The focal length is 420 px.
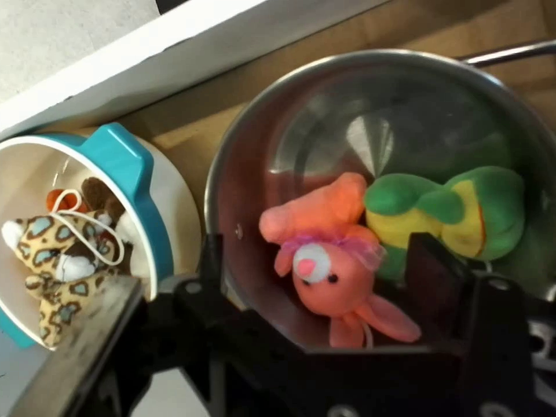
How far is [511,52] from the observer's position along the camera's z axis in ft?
0.573

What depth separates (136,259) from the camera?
0.751 feet

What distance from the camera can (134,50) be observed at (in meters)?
0.159

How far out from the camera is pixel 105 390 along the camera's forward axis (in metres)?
0.084

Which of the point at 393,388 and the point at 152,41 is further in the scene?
the point at 152,41

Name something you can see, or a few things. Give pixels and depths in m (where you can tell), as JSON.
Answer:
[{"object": "steel bowl", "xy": [395, 55]}, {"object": "leopard-spotted toy", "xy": [65, 247], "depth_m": 0.203}, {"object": "pink plush rabbit", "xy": [335, 281]}]

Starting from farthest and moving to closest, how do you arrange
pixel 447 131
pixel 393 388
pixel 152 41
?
pixel 447 131 → pixel 152 41 → pixel 393 388

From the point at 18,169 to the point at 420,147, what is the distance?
220 millimetres

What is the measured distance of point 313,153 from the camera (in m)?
0.201

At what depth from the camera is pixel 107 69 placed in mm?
165

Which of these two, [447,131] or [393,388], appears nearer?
[393,388]

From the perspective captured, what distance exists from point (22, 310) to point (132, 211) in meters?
0.118

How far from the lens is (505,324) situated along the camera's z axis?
0.094 m

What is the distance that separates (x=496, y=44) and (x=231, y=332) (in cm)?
16.8

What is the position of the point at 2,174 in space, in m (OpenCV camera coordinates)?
(-0.158, -0.020, 0.234)

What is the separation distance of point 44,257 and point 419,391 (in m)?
0.184

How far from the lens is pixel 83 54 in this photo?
83.5 centimetres

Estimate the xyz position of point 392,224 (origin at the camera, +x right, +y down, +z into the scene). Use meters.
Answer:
(0.047, 0.007, 0.180)
